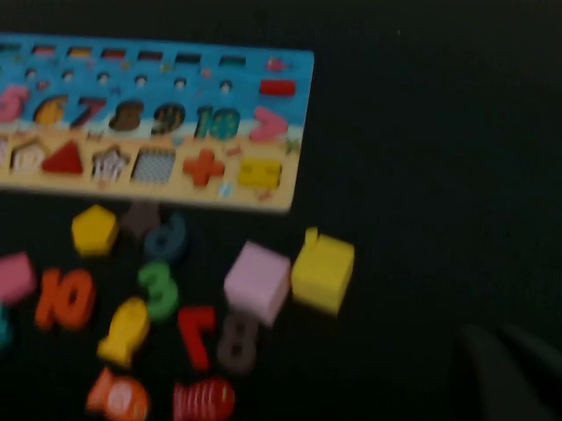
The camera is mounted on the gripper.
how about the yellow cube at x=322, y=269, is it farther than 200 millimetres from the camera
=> Yep.
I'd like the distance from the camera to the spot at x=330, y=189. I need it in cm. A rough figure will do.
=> Maybe 47 centimetres.
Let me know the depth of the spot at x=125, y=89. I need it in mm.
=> I'd estimate 539 millimetres.
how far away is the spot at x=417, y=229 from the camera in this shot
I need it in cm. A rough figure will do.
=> It's 44 centimetres away.
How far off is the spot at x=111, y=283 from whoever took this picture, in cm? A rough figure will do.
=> Looks like 42 centimetres.
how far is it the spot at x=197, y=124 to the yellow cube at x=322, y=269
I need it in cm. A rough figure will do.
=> Around 21 centimetres.
